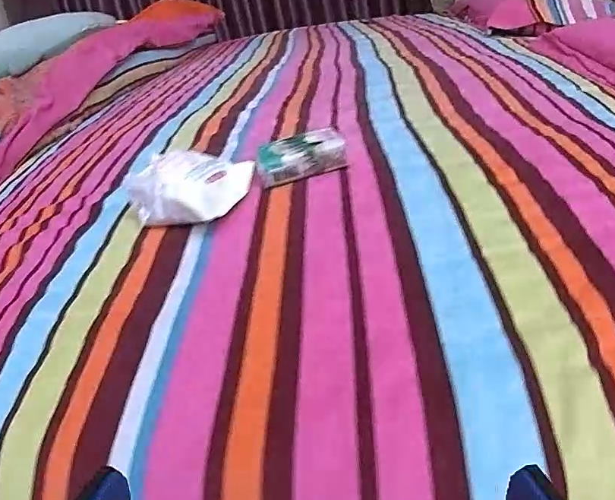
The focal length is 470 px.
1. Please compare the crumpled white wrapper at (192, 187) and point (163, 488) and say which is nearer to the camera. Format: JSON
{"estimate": "point (163, 488)"}
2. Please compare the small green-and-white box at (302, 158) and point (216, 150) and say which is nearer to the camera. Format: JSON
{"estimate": "small green-and-white box at (302, 158)"}
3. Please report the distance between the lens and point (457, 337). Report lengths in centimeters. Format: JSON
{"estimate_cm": 20.9}
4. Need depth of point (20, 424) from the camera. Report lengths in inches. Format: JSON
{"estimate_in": 8.4}
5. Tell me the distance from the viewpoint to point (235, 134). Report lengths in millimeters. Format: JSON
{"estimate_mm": 514}
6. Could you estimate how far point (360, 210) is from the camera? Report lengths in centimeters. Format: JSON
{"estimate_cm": 32.2}
